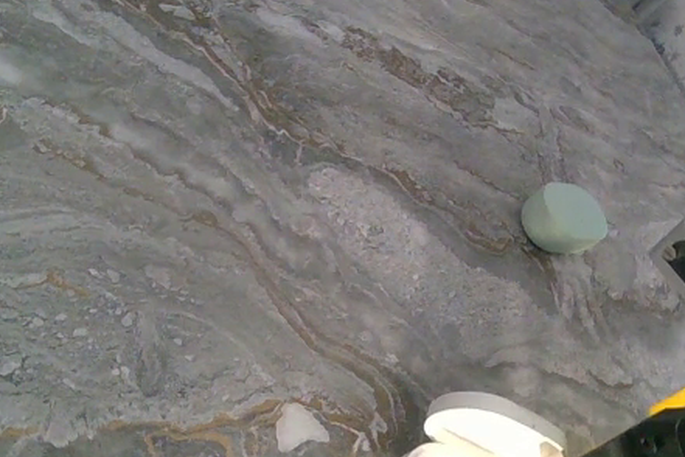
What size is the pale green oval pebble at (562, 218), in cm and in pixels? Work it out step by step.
Physical size ~ 4.6 cm
Edges: (542, 188), (583, 250)
Size in pixels = sqrt((583 - 542)**2 + (250 - 188)**2) = 74 px
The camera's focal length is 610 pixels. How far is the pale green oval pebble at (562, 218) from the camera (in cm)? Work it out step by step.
Depth = focal length * physical size / size in pixels = 610 * 4.6 / 74 = 37.9 cm
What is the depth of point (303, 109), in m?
0.309
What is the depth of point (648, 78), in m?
0.642
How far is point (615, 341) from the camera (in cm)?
37.9
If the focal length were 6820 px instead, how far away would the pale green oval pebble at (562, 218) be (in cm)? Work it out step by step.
Depth = focal length * physical size / size in pixels = 6820 * 4.6 / 74 = 423.9 cm
